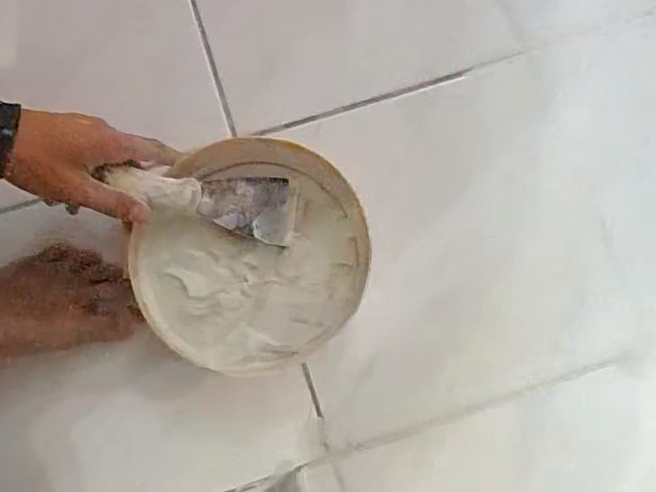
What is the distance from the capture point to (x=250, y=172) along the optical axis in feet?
1.602

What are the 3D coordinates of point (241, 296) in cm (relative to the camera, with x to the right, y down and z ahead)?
(-7.8, 4.5, 49.1)

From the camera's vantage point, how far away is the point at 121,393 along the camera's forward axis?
0.480 metres

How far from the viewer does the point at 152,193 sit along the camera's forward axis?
1.476 feet

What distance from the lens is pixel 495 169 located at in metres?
0.527

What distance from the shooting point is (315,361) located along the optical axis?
1.554 ft

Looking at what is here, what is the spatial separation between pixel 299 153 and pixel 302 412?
22.4 centimetres

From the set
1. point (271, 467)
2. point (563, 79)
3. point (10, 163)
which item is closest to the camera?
point (10, 163)

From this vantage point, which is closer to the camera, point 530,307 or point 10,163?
point 10,163

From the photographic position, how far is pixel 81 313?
0.471 m

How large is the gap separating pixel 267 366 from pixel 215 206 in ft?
0.483

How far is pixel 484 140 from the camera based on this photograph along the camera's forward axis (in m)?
0.530

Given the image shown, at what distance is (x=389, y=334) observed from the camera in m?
0.493

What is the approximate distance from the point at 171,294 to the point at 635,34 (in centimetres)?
48.6

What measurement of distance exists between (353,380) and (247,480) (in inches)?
4.89

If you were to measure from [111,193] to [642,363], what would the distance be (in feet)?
1.538

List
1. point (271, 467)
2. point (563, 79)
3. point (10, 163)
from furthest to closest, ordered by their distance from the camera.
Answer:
point (563, 79)
point (271, 467)
point (10, 163)

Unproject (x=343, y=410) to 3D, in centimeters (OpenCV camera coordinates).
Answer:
(1.4, 14.2, 47.3)

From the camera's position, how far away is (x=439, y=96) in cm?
53.3

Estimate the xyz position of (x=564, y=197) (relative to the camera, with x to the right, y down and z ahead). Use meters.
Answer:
(0.223, -0.046, 0.514)

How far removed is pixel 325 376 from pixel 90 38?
1.405 ft

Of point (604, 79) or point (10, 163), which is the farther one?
point (604, 79)

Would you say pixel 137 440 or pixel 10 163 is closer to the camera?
pixel 10 163
